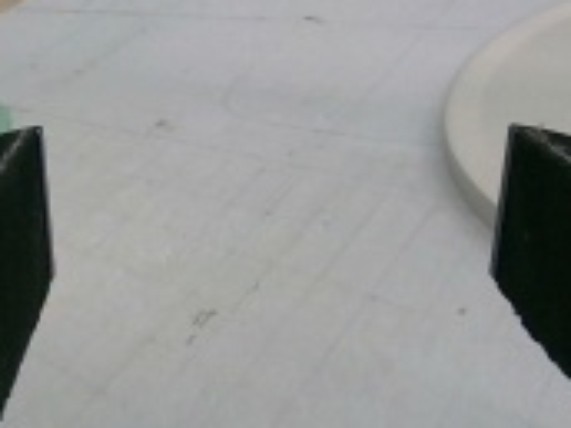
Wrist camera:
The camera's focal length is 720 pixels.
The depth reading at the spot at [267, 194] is 29.6 cm.
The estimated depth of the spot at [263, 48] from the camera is 40.7 cm.
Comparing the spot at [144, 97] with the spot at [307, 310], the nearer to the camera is the spot at [307, 310].
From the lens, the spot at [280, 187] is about 29.8 cm away.
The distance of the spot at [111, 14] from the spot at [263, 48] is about 16.8 cm.
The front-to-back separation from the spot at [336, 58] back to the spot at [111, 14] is 14.1 cm.
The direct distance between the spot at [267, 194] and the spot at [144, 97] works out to 13.3 cm.
